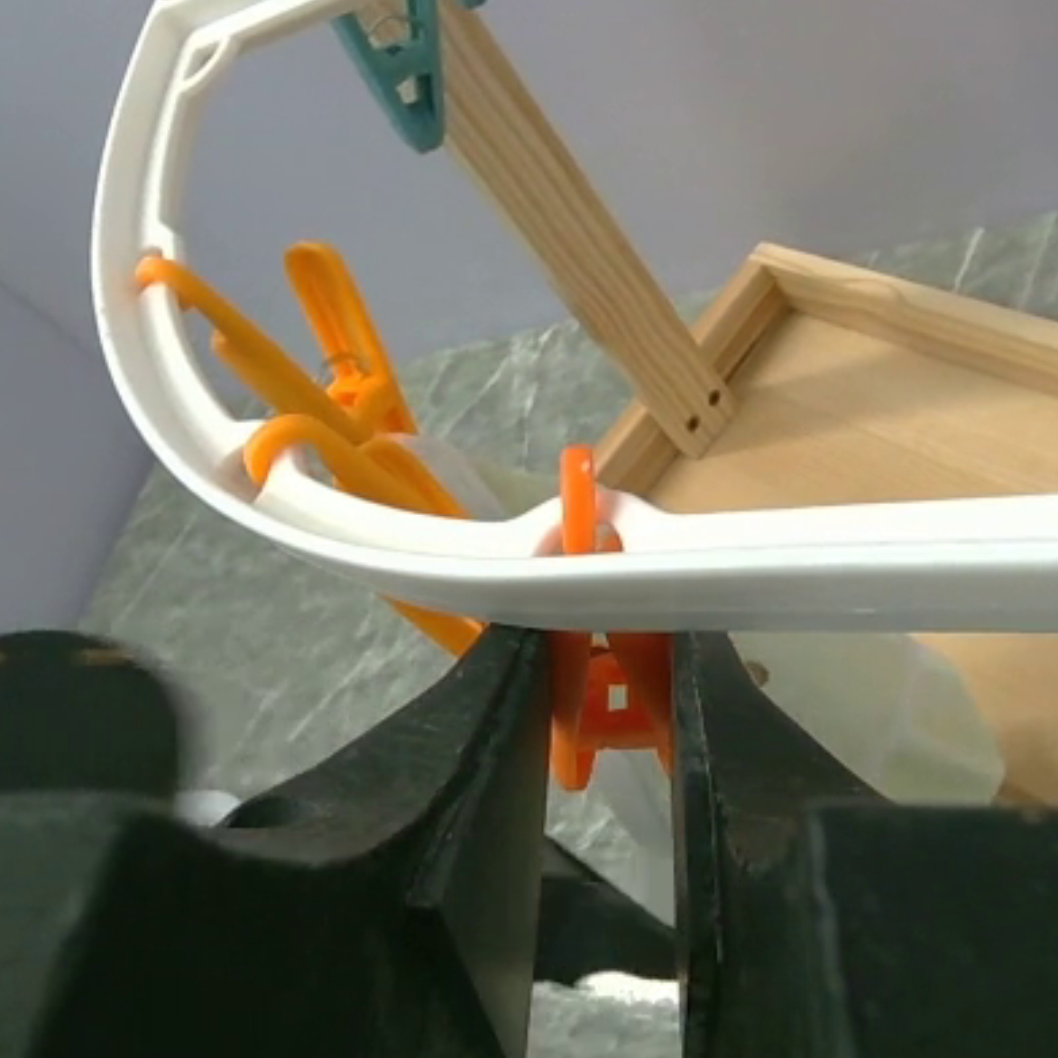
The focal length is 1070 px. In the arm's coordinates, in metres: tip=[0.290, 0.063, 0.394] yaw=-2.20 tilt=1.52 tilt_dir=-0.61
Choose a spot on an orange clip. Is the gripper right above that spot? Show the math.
Orange clip: pixel (634, 667)
Where the gripper would land: (613, 618)
Offset right in the image ~ 0.017 m
Offset up in the image ~ -0.023 m
Image right, in the arm's axes = (cos(yaw), sin(yaw)) = (cos(-2.20), sin(-2.20)) = (-0.589, -0.808)
Image up, in the arm's axes = (-sin(yaw), cos(yaw)) = (0.808, -0.589)
Move = offset right * image right + offset up * image up = 0.017 * (-0.589, -0.808) + (-0.023) * (0.808, -0.589) = (-0.029, 0.000) m
Goal = tip + move = (0.290, 0.063) + (-0.029, 0.000) = (0.261, 0.063) m
Distance to move = sqrt((-0.029)**2 + 0.000**2) = 0.029 m
Lined up (within 0.02 m)? 0.029 >= 0.02, so no
